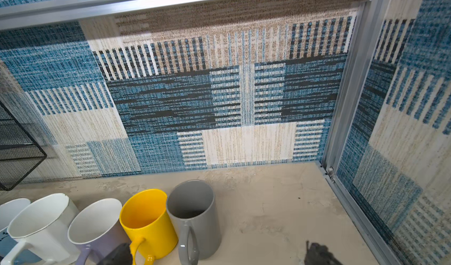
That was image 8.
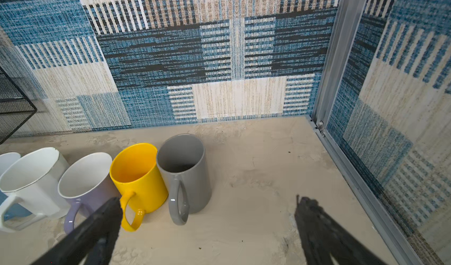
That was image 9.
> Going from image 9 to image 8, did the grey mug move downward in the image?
yes
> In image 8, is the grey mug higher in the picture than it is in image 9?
no
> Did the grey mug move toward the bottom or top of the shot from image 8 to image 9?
top
